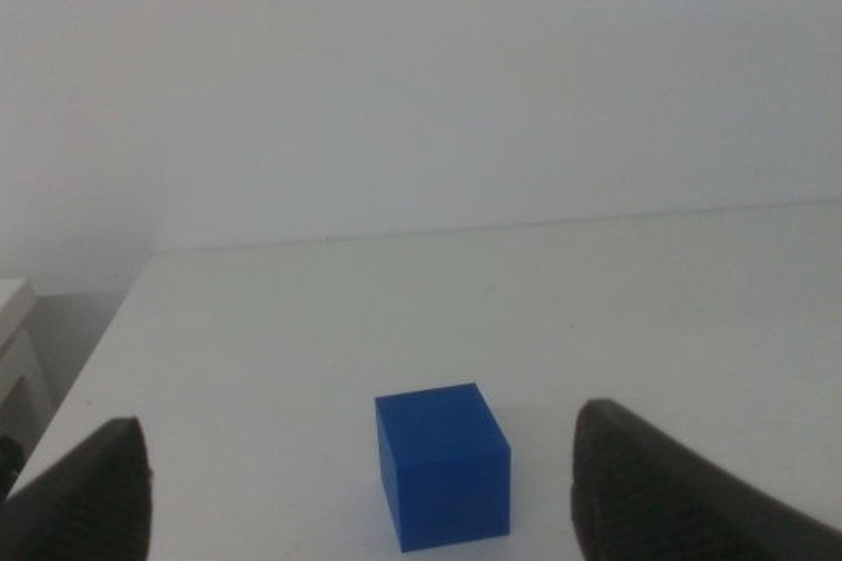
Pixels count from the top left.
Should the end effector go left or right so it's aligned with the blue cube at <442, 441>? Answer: right
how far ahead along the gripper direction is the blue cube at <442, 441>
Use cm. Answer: about 15.3 cm
